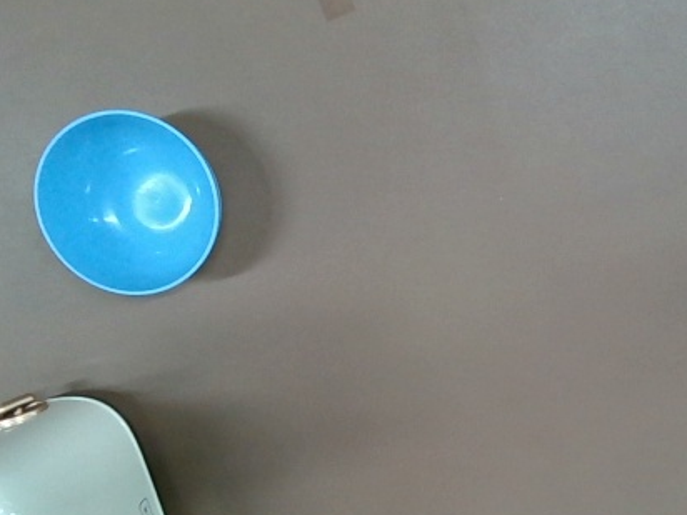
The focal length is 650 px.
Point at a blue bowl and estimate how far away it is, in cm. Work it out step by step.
Position in the image: (125, 189)
Edges: (35, 202), (219, 202)
Apparent size = 219 − 35 = 184 px
Actual size ≈ 13.2 cm
Distance = focal length × actual size / apparent size = 650 × 13.2 / 184 = 46.6 cm
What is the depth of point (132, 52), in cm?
49.7
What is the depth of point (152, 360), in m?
0.552
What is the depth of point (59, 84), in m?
0.502
